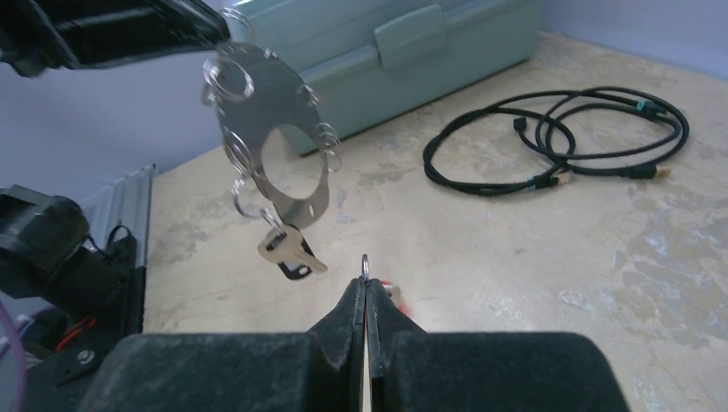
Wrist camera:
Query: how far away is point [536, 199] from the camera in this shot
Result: Its depth is about 14.8 in.
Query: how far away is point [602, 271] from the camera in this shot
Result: Its depth is about 12.0 in.
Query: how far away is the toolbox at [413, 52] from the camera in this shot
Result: Its depth is about 18.8 in.
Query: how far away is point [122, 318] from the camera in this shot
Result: Its depth is about 15.9 in.
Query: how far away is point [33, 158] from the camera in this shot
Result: Its depth is about 23.3 in.
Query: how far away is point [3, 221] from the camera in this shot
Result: Its depth is about 13.3 in.
